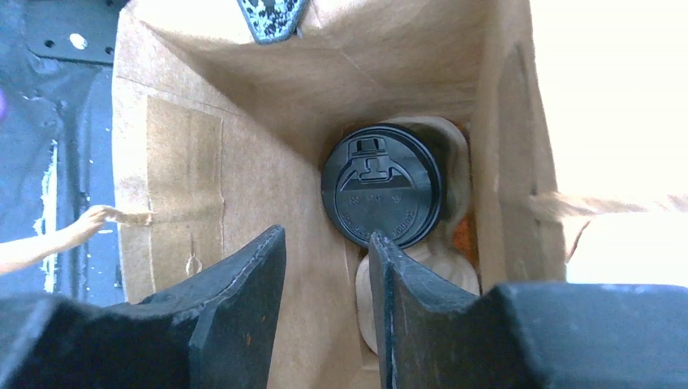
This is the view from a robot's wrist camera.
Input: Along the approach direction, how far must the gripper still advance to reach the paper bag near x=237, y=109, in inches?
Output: 2.0
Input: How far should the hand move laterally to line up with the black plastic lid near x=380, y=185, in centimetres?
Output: 3.1 right
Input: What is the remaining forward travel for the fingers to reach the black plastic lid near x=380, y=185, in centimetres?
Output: 6.3
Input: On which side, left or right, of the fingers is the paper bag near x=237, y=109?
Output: left
